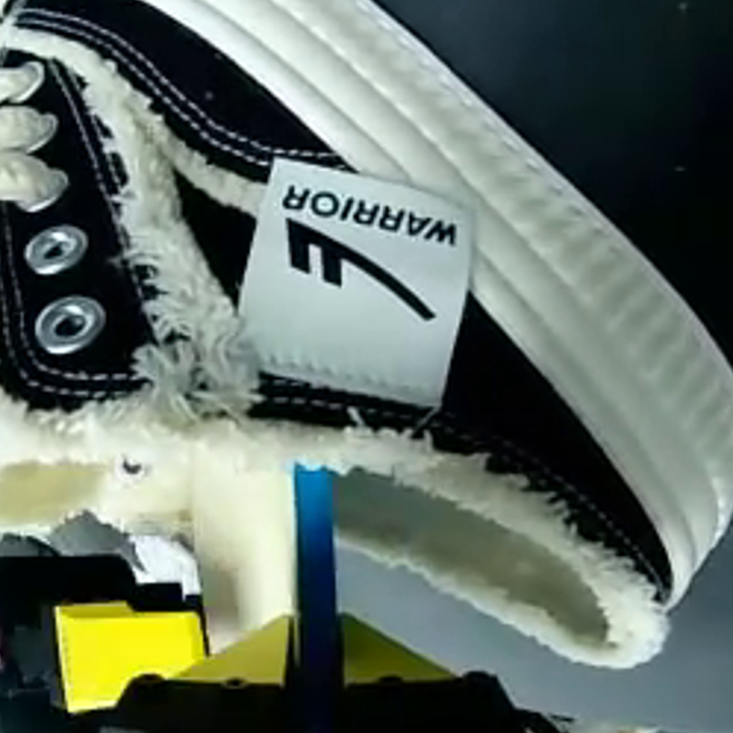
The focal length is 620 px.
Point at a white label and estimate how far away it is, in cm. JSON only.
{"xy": [357, 278], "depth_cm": 9.2}
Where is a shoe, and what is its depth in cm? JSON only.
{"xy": [175, 78], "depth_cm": 10.7}
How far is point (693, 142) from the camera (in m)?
0.08
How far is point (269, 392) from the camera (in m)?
0.09
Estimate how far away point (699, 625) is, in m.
0.16
